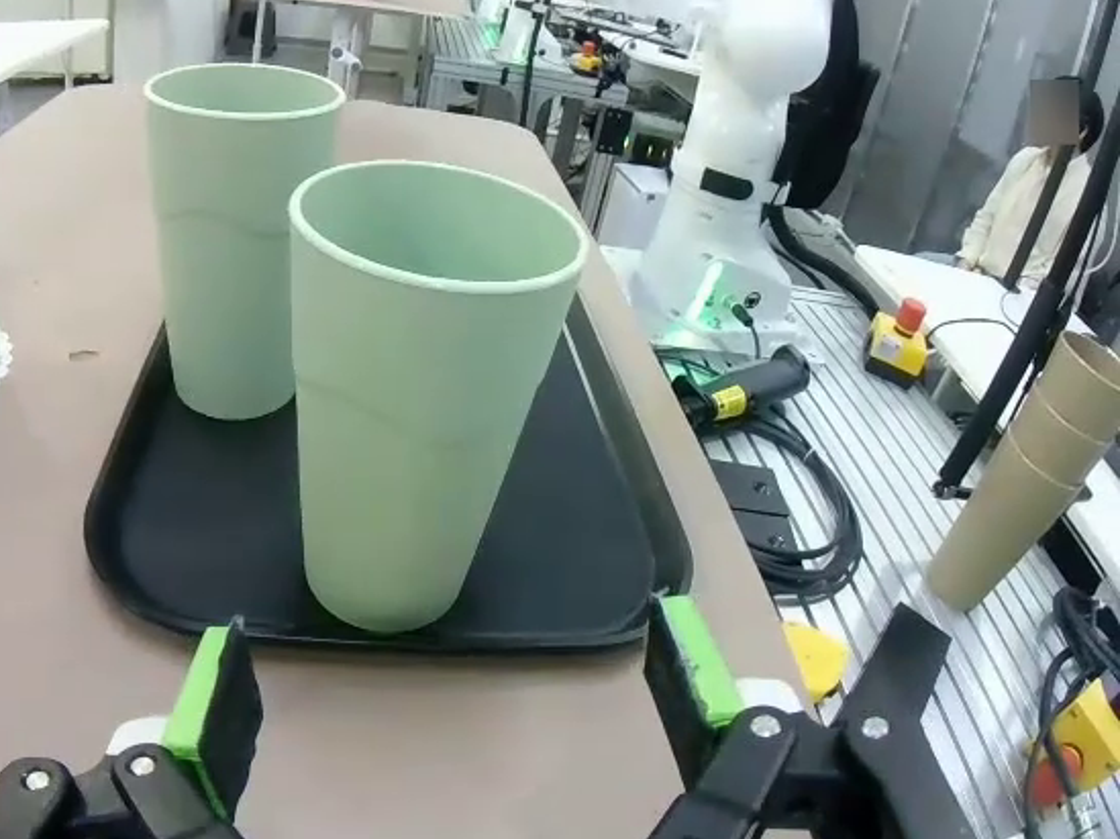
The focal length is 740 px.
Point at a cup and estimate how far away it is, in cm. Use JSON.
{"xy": [415, 350], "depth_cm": 18.2}
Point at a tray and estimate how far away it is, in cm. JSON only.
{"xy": [192, 511], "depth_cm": 30.0}
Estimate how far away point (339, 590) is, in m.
0.258
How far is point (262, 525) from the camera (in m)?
0.302
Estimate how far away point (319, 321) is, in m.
0.191
